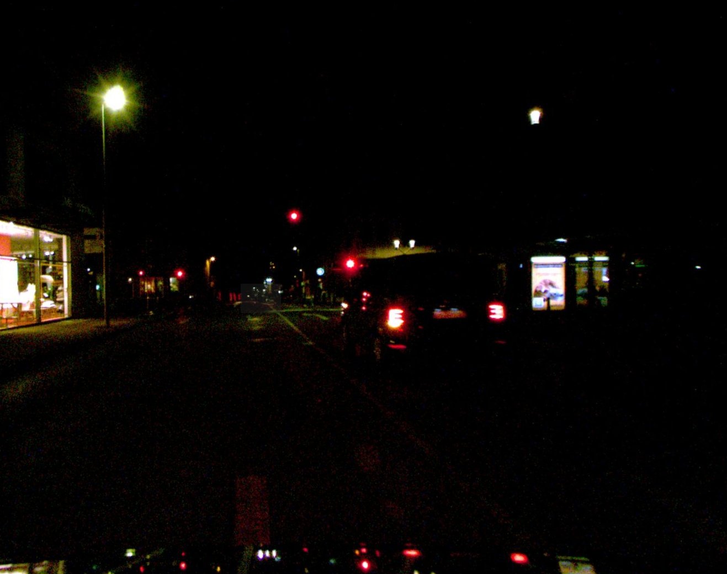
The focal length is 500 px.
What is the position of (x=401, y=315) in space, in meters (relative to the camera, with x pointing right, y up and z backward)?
(0.40, -0.43, -7.67)

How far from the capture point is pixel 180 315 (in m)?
25.9

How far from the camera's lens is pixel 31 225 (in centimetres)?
1556

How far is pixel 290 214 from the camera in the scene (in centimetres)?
3357

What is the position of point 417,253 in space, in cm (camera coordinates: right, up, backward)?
(327, 253, -3986)

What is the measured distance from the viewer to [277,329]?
704 inches

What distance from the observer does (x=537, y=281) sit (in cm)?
1959

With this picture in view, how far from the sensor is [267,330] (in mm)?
17394

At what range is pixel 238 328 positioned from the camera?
18.2m

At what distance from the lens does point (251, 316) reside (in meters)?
24.8

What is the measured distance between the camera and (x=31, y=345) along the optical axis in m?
11.6

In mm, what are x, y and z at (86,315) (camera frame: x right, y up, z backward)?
(-12728, -1295, -20555)
